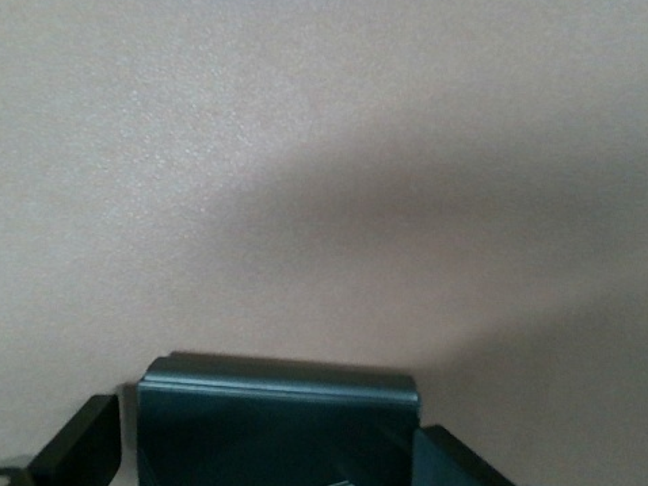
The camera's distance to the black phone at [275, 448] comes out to 137 millimeters.
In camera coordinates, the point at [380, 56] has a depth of 135 millimeters.
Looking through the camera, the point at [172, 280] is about 147 millimeters away.
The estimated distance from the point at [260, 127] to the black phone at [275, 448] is 84 millimeters.
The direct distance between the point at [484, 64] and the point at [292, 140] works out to 54 millimeters.
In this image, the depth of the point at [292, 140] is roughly 140 millimeters.
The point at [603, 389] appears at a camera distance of 143 millimeters.
